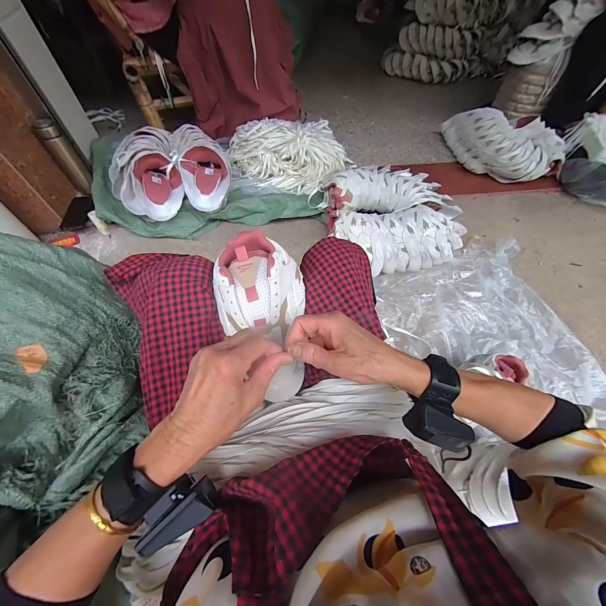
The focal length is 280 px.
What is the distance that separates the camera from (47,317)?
1.343 feet

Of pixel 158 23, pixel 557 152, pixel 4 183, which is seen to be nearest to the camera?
pixel 4 183

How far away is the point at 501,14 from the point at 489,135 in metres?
0.790

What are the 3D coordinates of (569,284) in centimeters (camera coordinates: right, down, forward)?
(89.2, -6.3, 92.3)

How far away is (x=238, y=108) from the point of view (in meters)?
1.079

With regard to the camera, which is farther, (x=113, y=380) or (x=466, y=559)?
(x=113, y=380)

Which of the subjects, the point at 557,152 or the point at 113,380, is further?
the point at 557,152

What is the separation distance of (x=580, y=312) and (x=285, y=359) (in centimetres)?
110.0

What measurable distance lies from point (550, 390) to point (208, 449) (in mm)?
956

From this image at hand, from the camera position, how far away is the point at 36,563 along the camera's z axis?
0.665ft

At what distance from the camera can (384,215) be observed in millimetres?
862

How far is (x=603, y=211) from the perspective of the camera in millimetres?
1018

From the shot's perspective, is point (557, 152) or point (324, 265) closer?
point (324, 265)

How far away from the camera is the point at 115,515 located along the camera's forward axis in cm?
20.9

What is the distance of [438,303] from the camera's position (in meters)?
0.849

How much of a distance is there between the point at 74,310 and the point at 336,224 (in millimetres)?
675

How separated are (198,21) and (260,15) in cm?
20.4

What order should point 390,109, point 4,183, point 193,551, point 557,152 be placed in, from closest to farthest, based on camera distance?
point 193,551
point 4,183
point 557,152
point 390,109

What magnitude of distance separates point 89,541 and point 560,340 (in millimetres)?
1108

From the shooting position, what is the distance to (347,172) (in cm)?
86.8

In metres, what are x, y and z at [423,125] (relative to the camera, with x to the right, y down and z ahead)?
(0.567, -0.833, 1.293)

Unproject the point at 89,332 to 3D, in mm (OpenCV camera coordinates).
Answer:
(-346, 48, 447)

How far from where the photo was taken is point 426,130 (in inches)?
50.35
